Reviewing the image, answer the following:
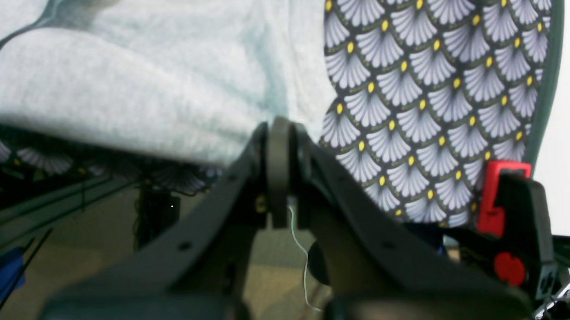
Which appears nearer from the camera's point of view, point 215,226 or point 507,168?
point 215,226

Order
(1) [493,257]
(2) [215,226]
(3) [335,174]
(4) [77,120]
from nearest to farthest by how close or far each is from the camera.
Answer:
(2) [215,226], (3) [335,174], (4) [77,120], (1) [493,257]

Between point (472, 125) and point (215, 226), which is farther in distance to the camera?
point (472, 125)

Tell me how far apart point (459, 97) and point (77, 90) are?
0.236 m

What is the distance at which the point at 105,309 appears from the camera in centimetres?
3.8

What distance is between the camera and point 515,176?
177 millimetres

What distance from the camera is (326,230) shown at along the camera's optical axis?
0.276 ft

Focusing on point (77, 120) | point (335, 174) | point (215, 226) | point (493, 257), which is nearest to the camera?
point (215, 226)

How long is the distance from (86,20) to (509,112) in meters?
0.280

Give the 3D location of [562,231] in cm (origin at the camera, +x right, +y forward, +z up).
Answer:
(23.2, 20.5, -6.0)

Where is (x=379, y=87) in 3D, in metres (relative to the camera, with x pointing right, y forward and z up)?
(0.063, 0.167, 0.048)

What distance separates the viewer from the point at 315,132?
0.526 ft

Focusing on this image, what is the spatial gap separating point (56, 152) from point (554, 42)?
34.1cm

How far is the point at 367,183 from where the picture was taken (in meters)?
0.175

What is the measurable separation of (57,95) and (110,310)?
0.149 m

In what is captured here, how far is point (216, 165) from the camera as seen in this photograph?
0.511ft

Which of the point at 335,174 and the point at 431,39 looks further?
the point at 431,39

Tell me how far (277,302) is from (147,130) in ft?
3.449

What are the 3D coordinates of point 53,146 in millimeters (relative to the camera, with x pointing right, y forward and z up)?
(-137, 152, 8)

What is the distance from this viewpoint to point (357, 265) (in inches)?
2.51

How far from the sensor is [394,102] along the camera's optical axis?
170 millimetres

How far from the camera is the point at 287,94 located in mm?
150

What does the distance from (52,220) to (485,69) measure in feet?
1.854
